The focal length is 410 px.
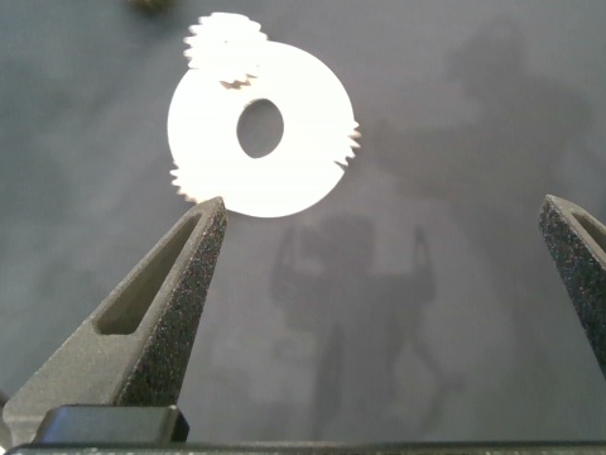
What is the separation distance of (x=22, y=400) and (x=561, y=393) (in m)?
0.38

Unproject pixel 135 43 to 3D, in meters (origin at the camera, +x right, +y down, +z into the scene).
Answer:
(-0.137, -0.152, 0.353)

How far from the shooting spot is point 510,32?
1.045 ft

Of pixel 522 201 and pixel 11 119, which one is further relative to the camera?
pixel 11 119

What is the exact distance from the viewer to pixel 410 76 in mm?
328

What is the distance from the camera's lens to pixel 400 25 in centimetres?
32.8

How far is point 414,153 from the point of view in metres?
0.33

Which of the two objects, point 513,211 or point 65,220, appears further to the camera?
point 65,220

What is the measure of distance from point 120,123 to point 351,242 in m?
0.22

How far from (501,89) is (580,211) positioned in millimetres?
258

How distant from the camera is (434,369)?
13.04 inches

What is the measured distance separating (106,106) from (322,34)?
18.9 centimetres

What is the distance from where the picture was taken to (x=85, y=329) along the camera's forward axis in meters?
0.08

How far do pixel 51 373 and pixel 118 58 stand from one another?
13.53 inches

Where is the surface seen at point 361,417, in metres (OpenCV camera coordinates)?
(0.050, 0.159, 0.339)

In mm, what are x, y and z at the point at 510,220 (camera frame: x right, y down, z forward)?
(171, -6, 322)

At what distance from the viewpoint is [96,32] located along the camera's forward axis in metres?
0.36

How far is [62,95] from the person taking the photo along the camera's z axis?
0.36 m

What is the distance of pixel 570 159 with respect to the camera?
0.32 m

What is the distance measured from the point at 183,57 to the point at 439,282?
0.28 meters

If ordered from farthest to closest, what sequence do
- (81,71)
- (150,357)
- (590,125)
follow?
(81,71)
(590,125)
(150,357)

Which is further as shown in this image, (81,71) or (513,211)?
(81,71)

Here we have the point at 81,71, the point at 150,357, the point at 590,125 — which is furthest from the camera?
the point at 81,71
